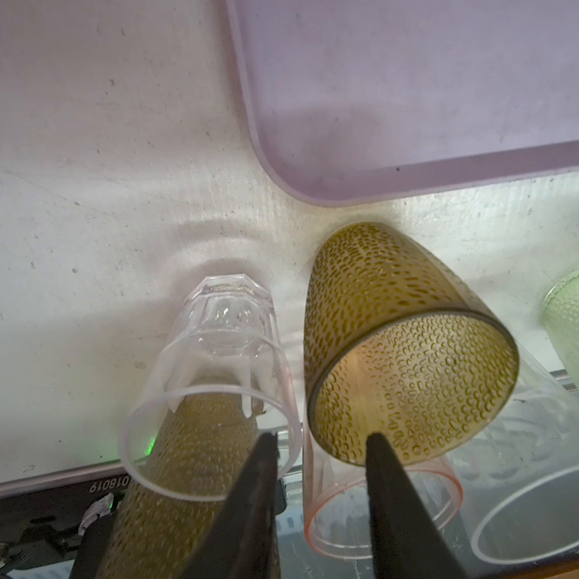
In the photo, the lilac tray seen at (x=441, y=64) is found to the right of the gripper.
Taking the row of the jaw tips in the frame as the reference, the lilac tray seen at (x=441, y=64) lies above it.
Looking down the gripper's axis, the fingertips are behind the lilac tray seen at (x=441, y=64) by 9.3 cm.
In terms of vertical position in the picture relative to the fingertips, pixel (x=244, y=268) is further up.
